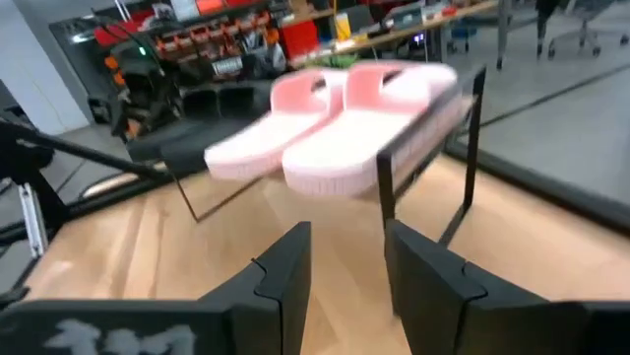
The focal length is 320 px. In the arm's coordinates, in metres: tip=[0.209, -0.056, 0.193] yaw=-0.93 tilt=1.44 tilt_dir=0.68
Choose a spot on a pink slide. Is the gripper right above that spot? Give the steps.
Pink slide: pixel (243, 157)
Spot straight below the gripper: below the image
Gap right in the image ≈ -0.086 m
Gap up in the image ≈ 0.171 m
Image right, in the arm's axes = (cos(yaw), sin(yaw)) = (cos(-0.93), sin(-0.93)) = (0.598, -0.802)
Image up, in the arm's axes = (-sin(yaw), cos(yaw)) = (0.802, 0.598)
Move = gap right × image right + gap up × image up = -0.086 × (0.598, -0.802) + 0.171 × (0.802, 0.598) = (0.086, 0.171) m
Target = tip + move = (0.209, -0.056) + (0.086, 0.171) = (0.295, 0.115) m
Length of the move = √(0.086² + 0.171²) = 0.191 m
Lined up (within 0.02 m)? 0.191 ≥ 0.02, so no
